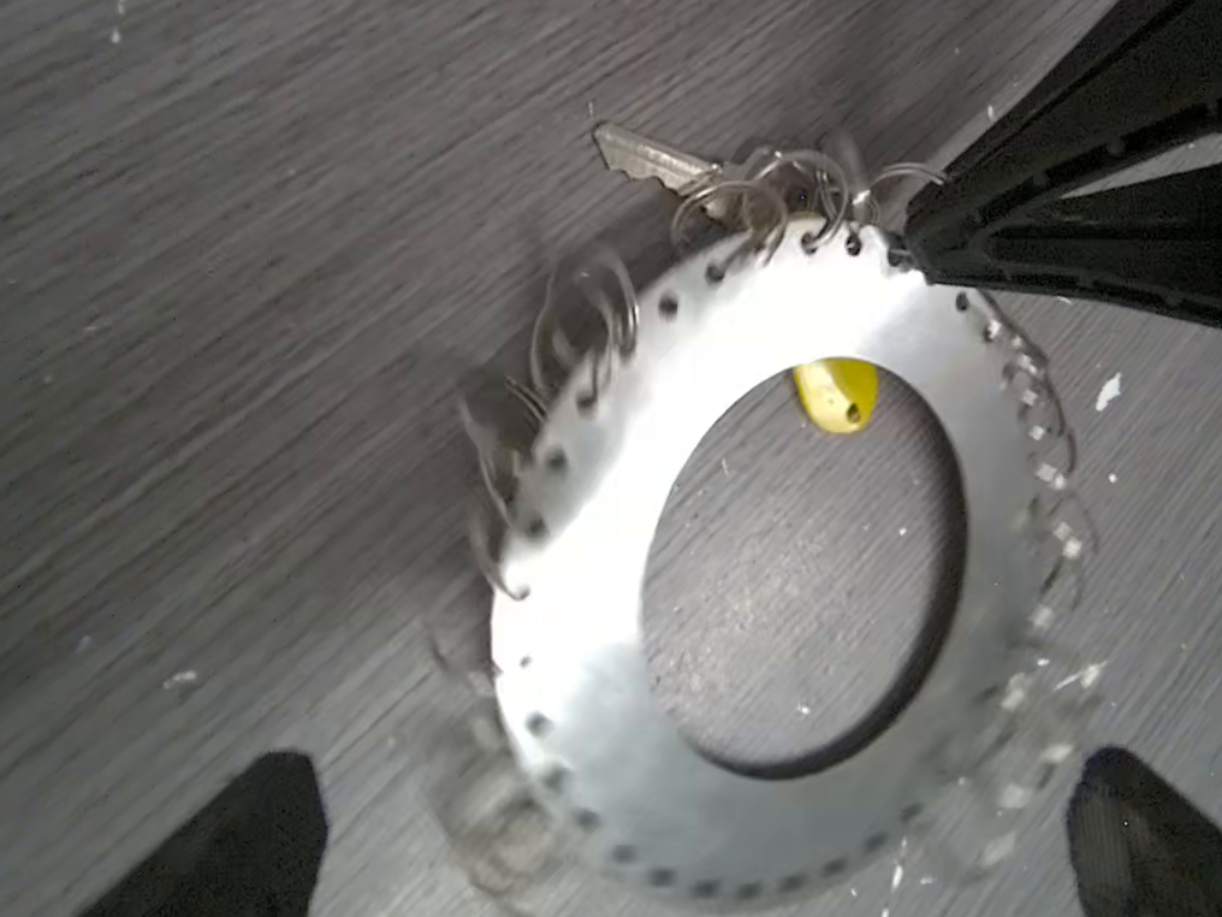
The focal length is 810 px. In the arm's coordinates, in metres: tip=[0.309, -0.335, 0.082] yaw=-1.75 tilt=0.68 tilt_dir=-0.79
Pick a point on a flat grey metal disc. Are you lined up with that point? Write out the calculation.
Flat grey metal disc: pixel (589, 651)
Going straight down, the gripper lands at: (534, 651)
Gap right in the image ≈ 0.011 m
Gap up in the image ≈ -0.001 m
Image right, in the arm's axes = (cos(yaw), sin(yaw)) = (cos(-1.75), sin(-1.75)) = (-0.178, -0.984)
Image up, in the arm's axes = (-sin(yaw), cos(yaw)) = (0.984, -0.178)
Move = gap right · image right + gap up · image up = 0.011 · (-0.178, -0.984) + (-0.001) · (0.984, -0.178) = (-0.003, -0.011) m
Goal = tip + move = (0.309, -0.335) + (-0.003, -0.011) = (0.306, -0.346) m
Distance to move = √((-0.003)² + (-0.011)²) = 0.011 m
Lined up (within 0.02 m)? 0.011 < 0.02, so yes
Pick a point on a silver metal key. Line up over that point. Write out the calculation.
Silver metal key: pixel (647, 158)
Going straight down, the gripper lands at: (534, 651)
Gap right in the image ≈ 0.023 m
Gap up in the image ≈ 0.093 m
Image right, in the arm's axes = (cos(yaw), sin(yaw)) = (cos(-1.75), sin(-1.75)) = (-0.178, -0.984)
Image up, in the arm's axes = (-sin(yaw), cos(yaw)) = (0.984, -0.178)
Move = gap right · image right + gap up · image up = 0.023 · (-0.178, -0.984) + 0.093 · (0.984, -0.178) = (0.087, -0.039) m
Goal = tip + move = (0.309, -0.335) + (0.087, -0.039) = (0.396, -0.374) m
Distance to move = √(0.087² + (-0.039)²) = 0.095 m
Lined up before the move (within 0.02 m)? 0.095 ≥ 0.02, so no
